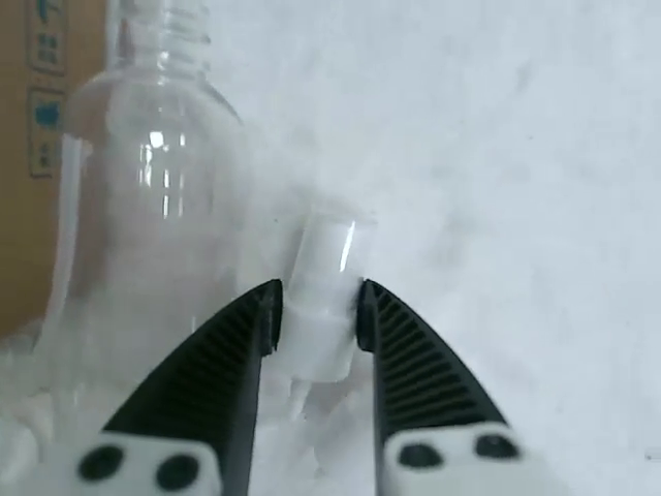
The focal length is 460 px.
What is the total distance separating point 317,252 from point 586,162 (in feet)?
0.249

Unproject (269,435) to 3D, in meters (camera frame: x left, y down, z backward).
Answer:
(0.023, 0.061, -0.151)

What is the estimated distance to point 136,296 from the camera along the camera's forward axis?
0.461ft

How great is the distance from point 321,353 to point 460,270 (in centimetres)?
4.6

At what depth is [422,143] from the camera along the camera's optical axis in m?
0.127

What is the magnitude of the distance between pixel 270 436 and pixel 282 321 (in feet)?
0.149

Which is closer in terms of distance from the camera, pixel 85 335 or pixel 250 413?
pixel 250 413

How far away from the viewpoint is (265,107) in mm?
128

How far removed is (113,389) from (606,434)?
0.151 metres

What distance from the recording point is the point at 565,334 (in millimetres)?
134

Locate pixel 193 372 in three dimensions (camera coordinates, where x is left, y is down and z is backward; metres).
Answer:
(0.031, 0.026, -0.097)

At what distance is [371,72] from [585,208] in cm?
6.9

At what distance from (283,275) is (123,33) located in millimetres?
77

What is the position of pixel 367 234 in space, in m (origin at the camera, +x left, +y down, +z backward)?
(-0.007, -0.004, -0.130)

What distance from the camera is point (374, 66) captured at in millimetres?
124

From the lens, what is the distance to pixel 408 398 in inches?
3.66

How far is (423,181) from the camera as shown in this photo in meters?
0.129

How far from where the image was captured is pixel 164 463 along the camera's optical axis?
0.073 metres

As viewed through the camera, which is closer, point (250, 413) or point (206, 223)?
point (250, 413)

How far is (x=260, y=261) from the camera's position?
136 millimetres
